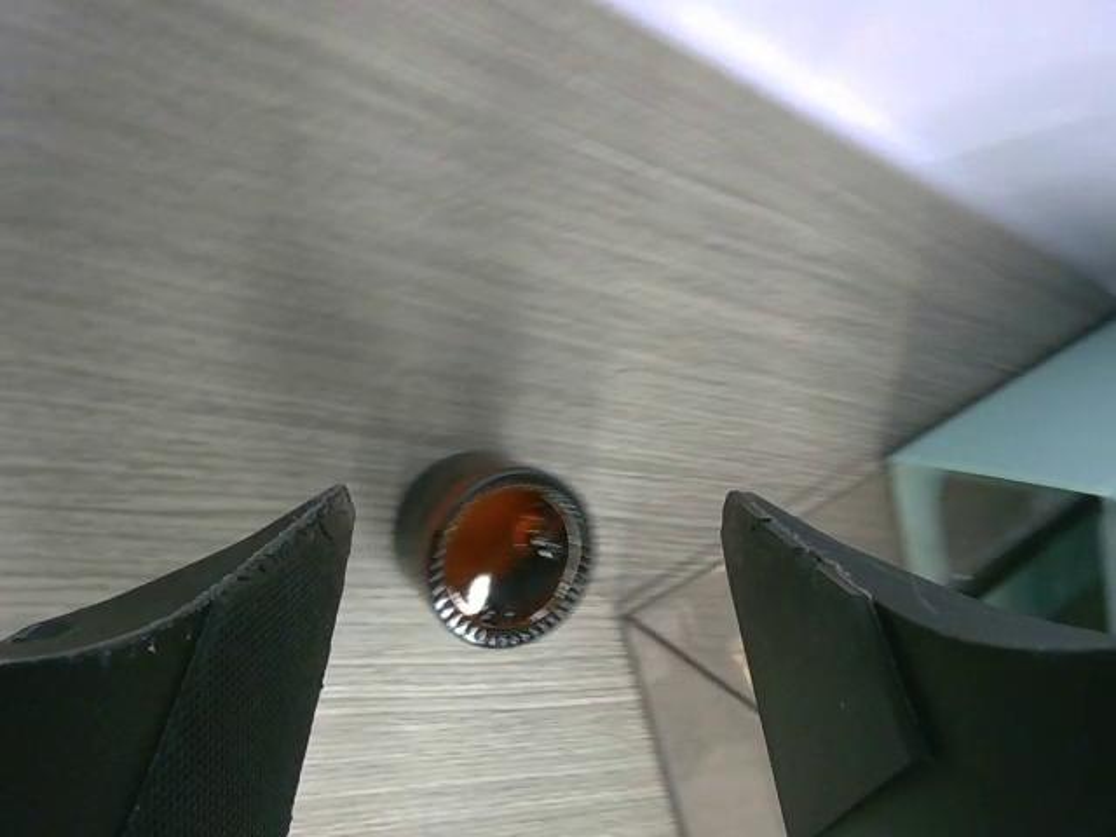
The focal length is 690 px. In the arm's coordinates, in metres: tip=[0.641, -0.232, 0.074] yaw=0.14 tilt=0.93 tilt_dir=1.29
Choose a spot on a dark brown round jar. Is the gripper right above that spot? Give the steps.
Dark brown round jar: pixel (497, 550)
Spot straight below the gripper: (489, 487)
Offset right in the picture: about 0.004 m
Offset up in the picture: about -0.018 m
Picture right, in the arm's axes = (cos(yaw), sin(yaw)) = (cos(0.14), sin(0.14)) = (0.990, 0.140)
Picture up, in the arm's axes = (-sin(yaw), cos(yaw)) = (-0.140, 0.990)
Move = offset right * picture right + offset up * picture up = 0.004 * (0.990, 0.140) + (-0.018) * (-0.140, 0.990) = (0.006, -0.017) m
New position = tip + move = (0.641, -0.232) + (0.006, -0.017) = (0.647, -0.249) m
Length of the move = sqrt(0.006^2 + (-0.017)^2) = 0.018 m
Lined up (within 0.02 m)? 0.018 < 0.02, so yes
